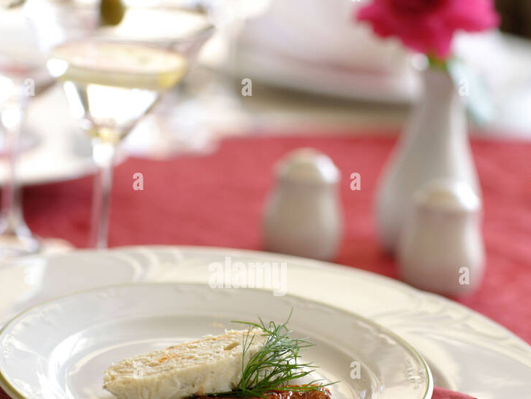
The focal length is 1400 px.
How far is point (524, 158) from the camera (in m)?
1.168
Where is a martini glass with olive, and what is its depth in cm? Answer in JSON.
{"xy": [116, 70], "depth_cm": 76.7}
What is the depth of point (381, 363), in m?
0.642
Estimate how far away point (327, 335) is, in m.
0.675
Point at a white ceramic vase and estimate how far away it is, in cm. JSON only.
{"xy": [425, 155], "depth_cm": 91.7}
